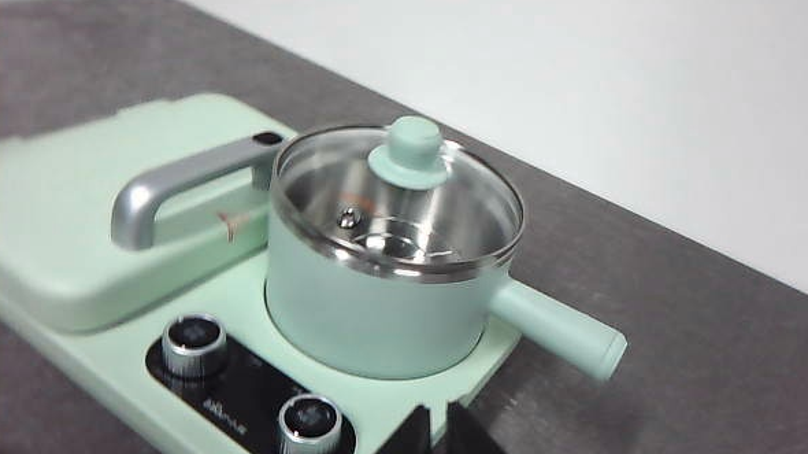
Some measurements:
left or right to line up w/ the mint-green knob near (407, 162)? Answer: left
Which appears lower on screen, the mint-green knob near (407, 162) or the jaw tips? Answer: the jaw tips
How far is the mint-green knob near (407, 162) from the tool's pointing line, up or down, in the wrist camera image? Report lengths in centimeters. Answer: up by 0.4 centimeters
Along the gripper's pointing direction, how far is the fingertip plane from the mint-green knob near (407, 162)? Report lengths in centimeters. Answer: 25.7 centimeters
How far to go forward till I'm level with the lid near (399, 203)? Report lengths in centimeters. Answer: 29.9 centimeters
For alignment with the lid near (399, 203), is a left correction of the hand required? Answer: yes
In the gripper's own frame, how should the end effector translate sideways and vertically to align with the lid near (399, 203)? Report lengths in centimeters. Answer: left by 2.5 centimeters and down by 3.2 centimeters
